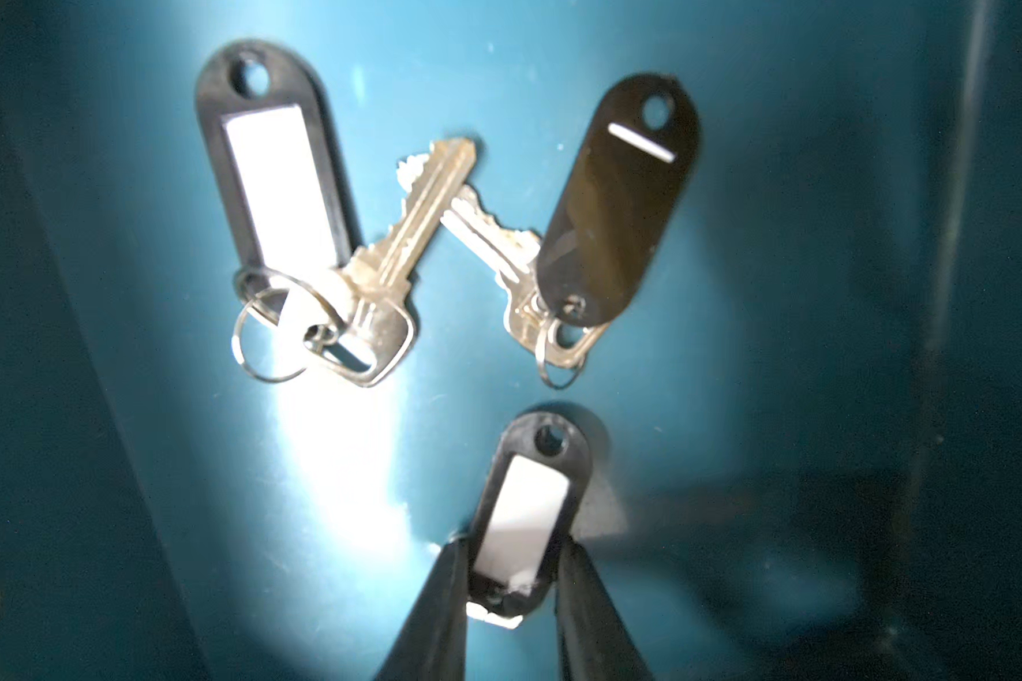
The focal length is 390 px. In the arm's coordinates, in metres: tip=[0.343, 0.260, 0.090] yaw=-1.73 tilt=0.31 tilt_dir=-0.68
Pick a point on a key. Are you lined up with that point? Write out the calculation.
Key: at (366, 287)
Where the gripper would land: (512, 559)
Offset right in the image: about -0.030 m
Offset up in the image: about 0.062 m
Image right, in the arm's axes = (cos(yaw), sin(yaw)) = (cos(-1.73), sin(-1.73)) = (-0.159, -0.987)
Image up, in the arm's axes = (-sin(yaw), cos(yaw)) = (0.987, -0.159)
Move = offset right * image right + offset up * image up = -0.030 * (-0.159, -0.987) + 0.062 * (0.987, -0.159) = (0.066, 0.020) m
Target = tip + move = (0.343, 0.260) + (0.066, 0.020) = (0.409, 0.280) m
Distance to move = sqrt(0.066^2 + 0.020^2) = 0.069 m
Lined up (within 0.02 m)? 0.069 >= 0.02, so no
